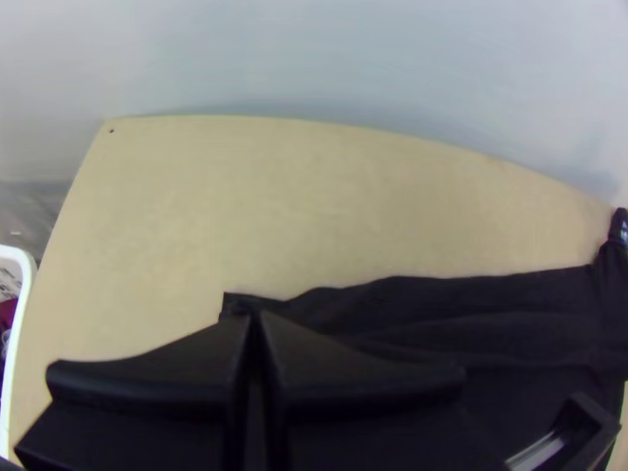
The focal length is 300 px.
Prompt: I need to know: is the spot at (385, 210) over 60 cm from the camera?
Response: nope

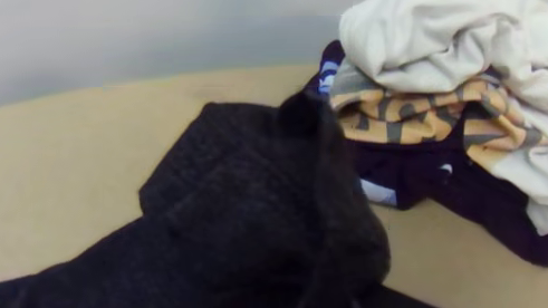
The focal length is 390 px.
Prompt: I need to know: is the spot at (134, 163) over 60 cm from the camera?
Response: nope

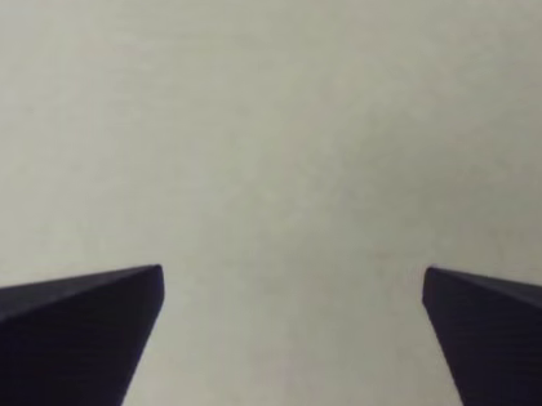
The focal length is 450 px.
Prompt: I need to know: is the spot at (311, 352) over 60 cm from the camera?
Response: nope

